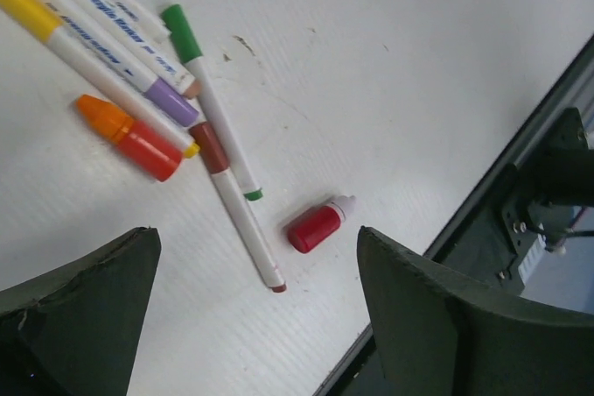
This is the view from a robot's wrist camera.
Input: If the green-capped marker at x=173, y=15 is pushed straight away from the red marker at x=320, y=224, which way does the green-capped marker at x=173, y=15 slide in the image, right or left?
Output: left
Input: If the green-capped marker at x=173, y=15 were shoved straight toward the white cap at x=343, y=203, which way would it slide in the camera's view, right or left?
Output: right
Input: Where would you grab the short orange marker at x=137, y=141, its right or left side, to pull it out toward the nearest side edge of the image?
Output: left
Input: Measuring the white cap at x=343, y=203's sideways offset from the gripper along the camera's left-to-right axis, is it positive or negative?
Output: positive
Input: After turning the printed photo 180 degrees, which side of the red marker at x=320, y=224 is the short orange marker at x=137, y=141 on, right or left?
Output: right
